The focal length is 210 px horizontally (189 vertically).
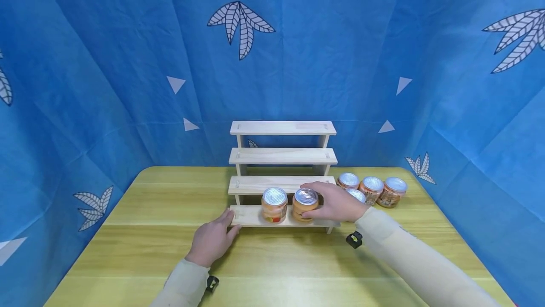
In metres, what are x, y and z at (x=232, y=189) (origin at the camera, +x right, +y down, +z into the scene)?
(-0.105, 0.109, 0.560)

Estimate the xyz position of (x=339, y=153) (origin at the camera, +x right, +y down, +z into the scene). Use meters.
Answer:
(0.253, 0.001, 0.758)

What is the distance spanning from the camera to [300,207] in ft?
1.622

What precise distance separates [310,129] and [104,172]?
0.623m

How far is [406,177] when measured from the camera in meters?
0.736

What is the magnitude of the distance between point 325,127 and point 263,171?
0.920 feet

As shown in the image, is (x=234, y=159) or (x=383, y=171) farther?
(x=383, y=171)

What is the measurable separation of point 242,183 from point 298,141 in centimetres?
25.7

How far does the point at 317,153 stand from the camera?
1.937 ft

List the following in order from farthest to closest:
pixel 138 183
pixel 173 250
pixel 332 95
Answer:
pixel 138 183 → pixel 332 95 → pixel 173 250

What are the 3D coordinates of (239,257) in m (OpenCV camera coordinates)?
(-0.079, 0.289, 0.517)

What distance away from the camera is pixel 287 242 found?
55.4 cm

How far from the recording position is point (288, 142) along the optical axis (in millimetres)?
704

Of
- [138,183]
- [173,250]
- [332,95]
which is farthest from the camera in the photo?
[138,183]

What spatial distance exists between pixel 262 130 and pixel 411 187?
21.94 inches

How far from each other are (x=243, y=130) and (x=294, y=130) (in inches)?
5.66

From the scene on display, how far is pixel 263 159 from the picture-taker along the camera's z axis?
571 mm

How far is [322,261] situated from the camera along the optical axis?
20.20 inches

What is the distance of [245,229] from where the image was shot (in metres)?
0.591

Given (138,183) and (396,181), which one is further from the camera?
(138,183)

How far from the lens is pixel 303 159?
57.7 centimetres

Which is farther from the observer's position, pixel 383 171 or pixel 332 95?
pixel 383 171

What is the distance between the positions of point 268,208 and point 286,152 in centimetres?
19.0
